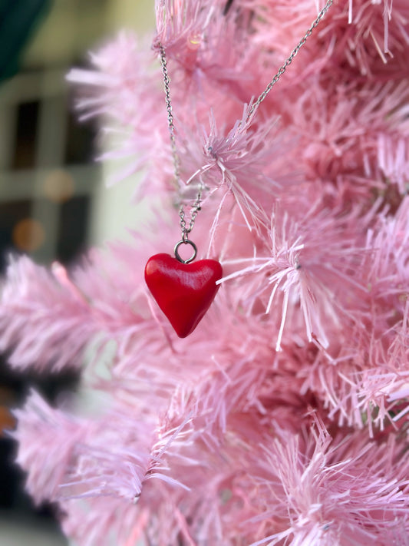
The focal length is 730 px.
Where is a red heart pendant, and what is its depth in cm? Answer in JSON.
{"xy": [183, 289], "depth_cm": 19.9}
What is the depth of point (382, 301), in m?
0.211
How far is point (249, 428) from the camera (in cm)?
22.2
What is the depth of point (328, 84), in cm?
23.5
